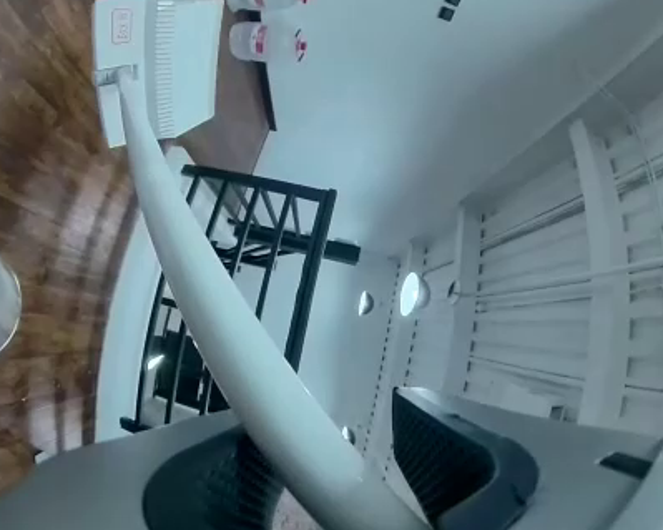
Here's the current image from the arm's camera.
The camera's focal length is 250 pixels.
how far away is the point at (497,220) from the camera in this shot
(Unit: meters) Tell me briefly.
Answer:
About 2.65 m.
How far does the camera sit from the point at (451,241)? (Unit: meters) Answer in a sentence.
Answer:
It's about 3.89 m away.
In terms of depth, which comes first from the camera: the point at (351,274) or the point at (279,128)? Tell me briefly.
Answer:
the point at (279,128)
Compute the depth of the point at (306,278) in camera coordinates. (Unit: meters) Tell me briefly.
Answer:
Estimated at 1.16 m.
Would you say the point at (421,211) sits under 7 m away from the camera? Reply YES or NO.
Answer:
YES
how far is it the point at (306,278) to the point at (421,211)
(Unit: meters) Tell me briefly.
Answer:
About 3.50 m.
I need the actual distance from the point at (279,128) to the point at (351,274), not the on-screen one. (Unit: meters) Tell me briefly.
Answer:
Close to 3.41 m.
